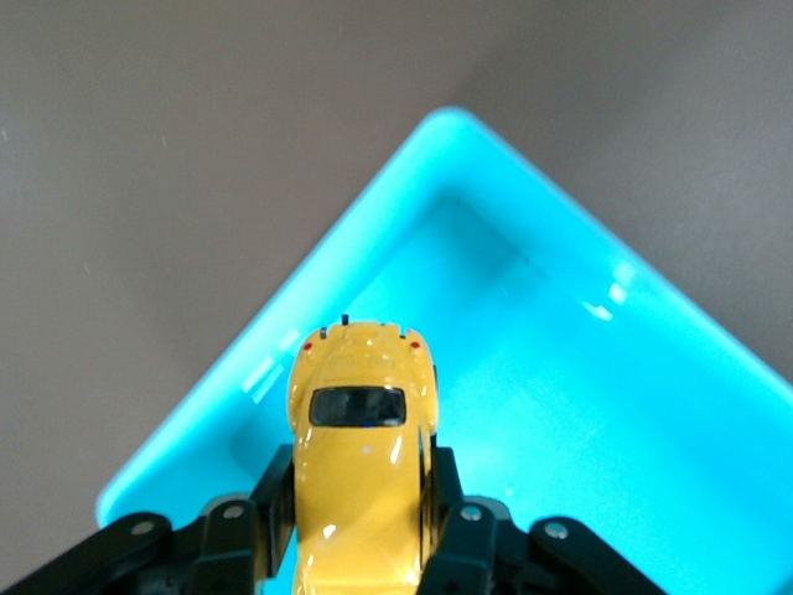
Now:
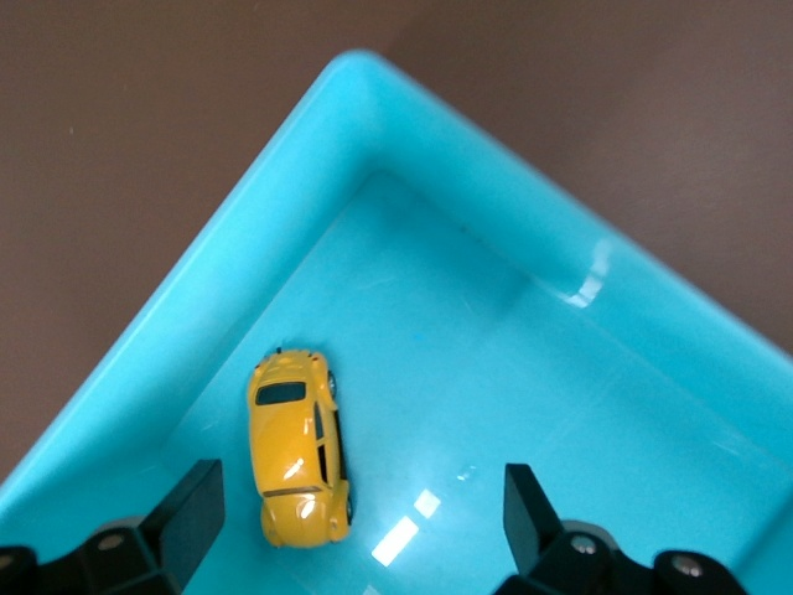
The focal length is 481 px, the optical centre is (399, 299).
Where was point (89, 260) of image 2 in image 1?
[179, 262]
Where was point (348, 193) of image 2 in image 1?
[421, 218]
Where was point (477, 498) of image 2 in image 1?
[520, 512]
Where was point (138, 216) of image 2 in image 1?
[224, 224]
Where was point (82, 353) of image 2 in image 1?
[168, 346]
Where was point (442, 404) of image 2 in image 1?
[494, 422]
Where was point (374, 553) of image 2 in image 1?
hidden
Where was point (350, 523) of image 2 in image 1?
hidden
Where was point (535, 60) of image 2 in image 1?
[613, 98]
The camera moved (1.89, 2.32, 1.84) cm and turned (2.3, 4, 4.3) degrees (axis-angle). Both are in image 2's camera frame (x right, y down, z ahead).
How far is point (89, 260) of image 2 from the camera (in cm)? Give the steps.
In image 1: (179, 262)
Lens distortion: small
With the camera's turn undone = (179, 262) rotated by (-2.3, -4, -4.3) degrees = (136, 299)
Parallax in x = 136 − 89 = 47 px
Pixels from centre = 136 − 399 = -263 px
Depth = (focal length × move right − pixels from centre × move ahead) ÷ parallax = (481 × 1.89 − (-263) × 1.84) ÷ 47 = (909.09 − (-483.92)) ÷ 47 = 1393.01 ÷ 47 = 29.6 cm
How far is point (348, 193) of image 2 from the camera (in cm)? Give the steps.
In image 1: (421, 218)
Lens distortion: small
With the camera's turn undone = (421, 218) rotated by (-2.3, -4, -4.3) degrees = (382, 238)
Parallax in y = 238 − 193 = 45 px
Pixels from centre = 238 − 299 = -61 px
Depth = (focal length × move down − pixels from centre × move ahead) ÷ parallax = (481 × 2.32 − (-61) × 1.84) ÷ 45 = (1115.92 − (-112.24)) ÷ 45 = 1228.16 ÷ 45 = 27.3 cm
